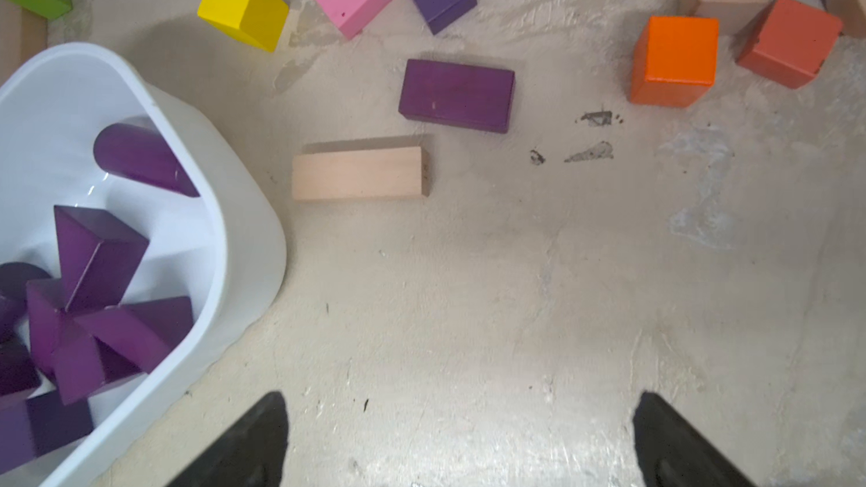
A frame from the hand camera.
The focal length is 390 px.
Is the purple brick seen at x=451, y=95's width under 0.67 inches? Answer: No.
